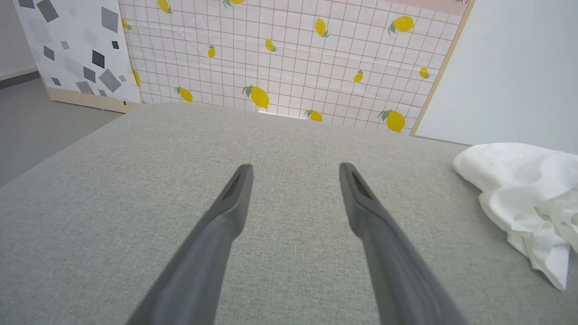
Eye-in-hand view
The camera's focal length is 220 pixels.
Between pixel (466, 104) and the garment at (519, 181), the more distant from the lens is pixel (466, 104).
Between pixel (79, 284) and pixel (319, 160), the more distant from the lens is pixel (319, 160).
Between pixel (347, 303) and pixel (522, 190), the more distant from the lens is pixel (522, 190).
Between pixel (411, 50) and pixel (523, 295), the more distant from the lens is pixel (411, 50).
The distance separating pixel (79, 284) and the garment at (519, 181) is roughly 44.3 cm.
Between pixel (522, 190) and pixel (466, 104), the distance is 102.0 cm.
